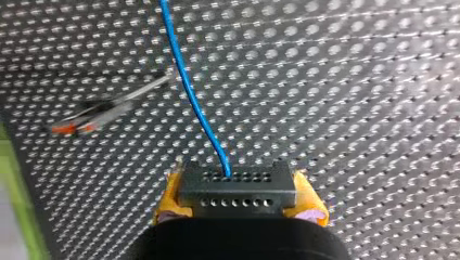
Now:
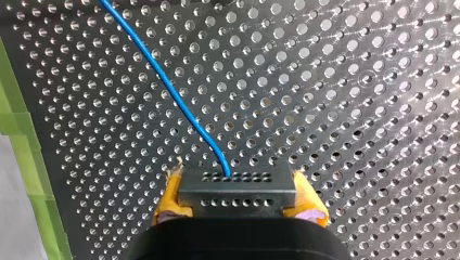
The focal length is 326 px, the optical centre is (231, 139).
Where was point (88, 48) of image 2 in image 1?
[57, 100]
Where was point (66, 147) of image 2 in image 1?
[39, 171]
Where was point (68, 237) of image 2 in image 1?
[41, 238]
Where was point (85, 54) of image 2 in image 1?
[54, 105]
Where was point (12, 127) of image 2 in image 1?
out of view
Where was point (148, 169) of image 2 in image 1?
[104, 195]
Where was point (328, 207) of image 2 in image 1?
hidden
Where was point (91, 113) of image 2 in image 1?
[59, 148]
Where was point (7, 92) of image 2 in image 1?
out of view
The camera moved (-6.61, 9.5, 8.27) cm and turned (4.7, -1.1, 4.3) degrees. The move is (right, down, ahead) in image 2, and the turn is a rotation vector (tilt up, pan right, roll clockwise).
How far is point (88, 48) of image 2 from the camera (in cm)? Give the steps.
Match in image 1: (57, 100)
Lens distortion: small
Without the rotation = (57, 100) rotated by (-4.7, 1.1, -4.3) degrees = (64, 140)
Parallax in y = 140 − 48 = 92 px
Pixels from centre = 140 − 139 = 1 px
Depth = (focal length × move down − pixels from centre × move ahead) / parallax = (326 × 9.5 − 1 × 8.27) / 92 = (3097 − 8.27) / 92 = 3088.73 / 92 = 33.6 cm
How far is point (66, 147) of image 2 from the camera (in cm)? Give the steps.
Match in image 1: (39, 171)
Lens distortion: small
Without the rotation = (39, 171) rotated by (-4.7, 1.1, -4.3) degrees = (49, 212)
Parallax in y = 212 − 147 = 65 px
Pixels from centre = 212 − 139 = 73 px
Depth = (focal length × move down − pixels from centre × move ahead) / parallax = (326 × 9.5 − 73 × 8.27) / 65 = (3097 − 603.71) / 65 = 2493.29 / 65 = 38.4 cm
